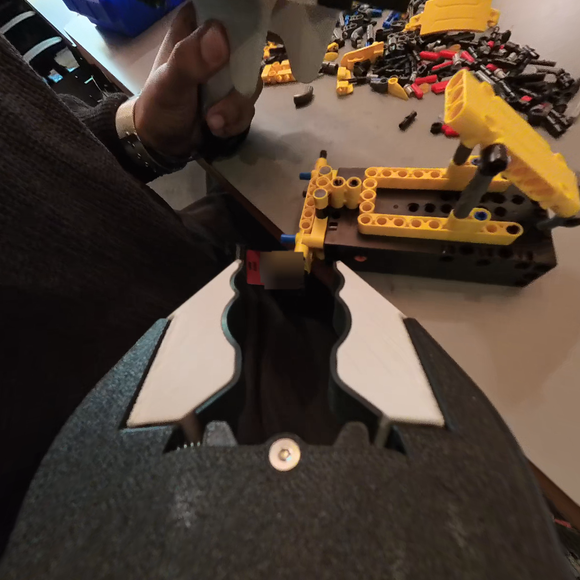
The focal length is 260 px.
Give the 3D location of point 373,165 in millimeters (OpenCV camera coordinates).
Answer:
(63, -94, 196)

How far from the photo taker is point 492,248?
12.1 cm

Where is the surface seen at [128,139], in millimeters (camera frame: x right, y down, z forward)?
(-135, -126, 220)

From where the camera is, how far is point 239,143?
24.3 centimetres

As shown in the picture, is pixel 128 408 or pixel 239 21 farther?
pixel 239 21

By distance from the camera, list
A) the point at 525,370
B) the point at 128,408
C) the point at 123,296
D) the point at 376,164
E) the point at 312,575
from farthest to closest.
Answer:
1. the point at 376,164
2. the point at 123,296
3. the point at 525,370
4. the point at 128,408
5. the point at 312,575

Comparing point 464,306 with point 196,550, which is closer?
point 196,550

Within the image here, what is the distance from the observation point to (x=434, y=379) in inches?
2.83

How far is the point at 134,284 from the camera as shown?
17.2 cm

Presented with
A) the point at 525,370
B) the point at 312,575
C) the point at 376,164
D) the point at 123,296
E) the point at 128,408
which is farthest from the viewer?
the point at 376,164

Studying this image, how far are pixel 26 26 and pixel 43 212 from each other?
162.7 cm

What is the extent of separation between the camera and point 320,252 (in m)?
0.155

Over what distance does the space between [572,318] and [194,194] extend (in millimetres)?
1315

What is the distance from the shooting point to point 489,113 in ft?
0.287

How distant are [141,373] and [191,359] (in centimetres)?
1.3

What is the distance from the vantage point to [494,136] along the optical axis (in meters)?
0.088

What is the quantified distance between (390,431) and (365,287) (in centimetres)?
6.0

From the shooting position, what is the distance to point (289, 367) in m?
0.209

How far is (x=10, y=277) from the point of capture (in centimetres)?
12.7

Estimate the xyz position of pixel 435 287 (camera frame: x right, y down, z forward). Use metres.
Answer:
(0.083, -0.002, 0.149)

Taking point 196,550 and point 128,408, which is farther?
point 128,408

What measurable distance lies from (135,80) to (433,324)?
0.473 metres

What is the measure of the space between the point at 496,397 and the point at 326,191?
0.129 m
